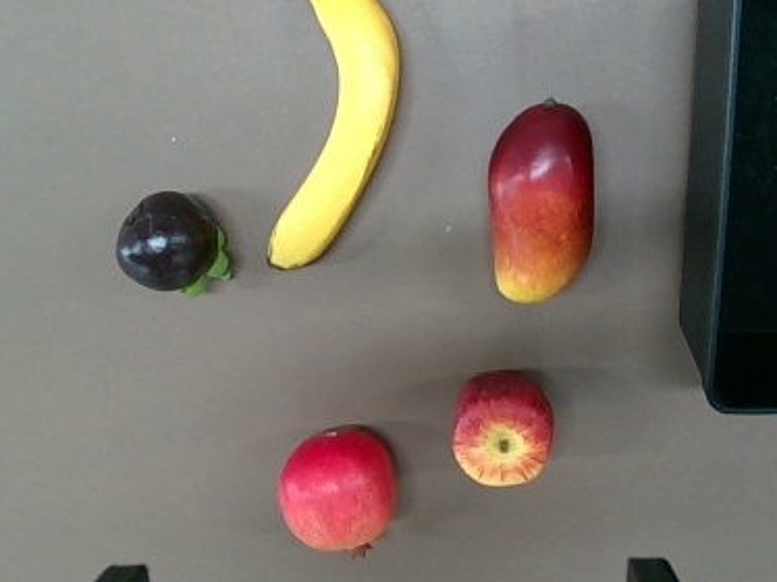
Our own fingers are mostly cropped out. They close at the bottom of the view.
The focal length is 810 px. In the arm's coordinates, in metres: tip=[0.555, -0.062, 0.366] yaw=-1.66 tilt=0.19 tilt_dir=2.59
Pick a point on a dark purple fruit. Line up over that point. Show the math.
Dark purple fruit: pixel (169, 246)
Where the gripper would land: (478, 222)
Offset right in the picture ≈ -0.185 m
Offset up in the picture ≈ -0.004 m
Picture right, in the arm's axes = (cos(yaw), sin(yaw)) = (cos(-1.66), sin(-1.66)) = (-0.089, -0.996)
Picture up, in the arm's axes = (-sin(yaw), cos(yaw)) = (0.996, -0.089)
Move = offset right × picture right + offset up × picture up = -0.185 × (-0.089, -0.996) + (-0.004) × (0.996, -0.089) = (0.012, 0.185) m
New position = tip + move = (0.555, -0.062) + (0.012, 0.185) = (0.567, 0.123) m
Length of the move = √(0.012² + 0.185²) = 0.185 m
Already lined up (within 0.02 m)? 0.185 ≥ 0.02, so no
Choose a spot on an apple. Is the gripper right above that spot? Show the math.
Apple: pixel (505, 412)
Where the gripper would land: (478, 222)
Offset right in the picture ≈ 0.018 m
Offset up in the picture ≈ -0.106 m
Picture right, in the arm's axes = (cos(yaw), sin(yaw)) = (cos(-1.66), sin(-1.66)) = (-0.089, -0.996)
Picture up, in the arm's axes = (-sin(yaw), cos(yaw)) = (0.996, -0.089)
Move = offset right × picture right + offset up × picture up = 0.018 × (-0.089, -0.996) + (-0.106) × (0.996, -0.089) = (-0.107, -0.008) m
New position = tip + move = (0.555, -0.062) + (-0.107, -0.008) = (0.448, -0.070) m
Length of the move = √((-0.107)² + (-0.008)²) = 0.107 m
Lined up (within 0.02 m)? 0.107 ≥ 0.02, so no
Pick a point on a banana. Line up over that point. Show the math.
Banana: pixel (358, 28)
Where the gripper would land: (478, 222)
Offset right in the picture ≈ -0.068 m
Offset up in the picture ≈ 0.121 m
Picture right, in the arm's axes = (cos(yaw), sin(yaw)) = (cos(-1.66), sin(-1.66)) = (-0.089, -0.996)
Picture up, in the arm's axes = (-sin(yaw), cos(yaw)) = (0.996, -0.089)
Move = offset right × picture right + offset up × picture up = -0.068 × (-0.089, -0.996) + 0.121 × (0.996, -0.089) = (0.127, 0.057) m
New position = tip + move = (0.555, -0.062) + (0.127, 0.057) = (0.682, -0.005) m
Length of the move = √(0.127² + 0.057²) = 0.139 m
Already lined up (within 0.02 m)? 0.139 ≥ 0.02, so no
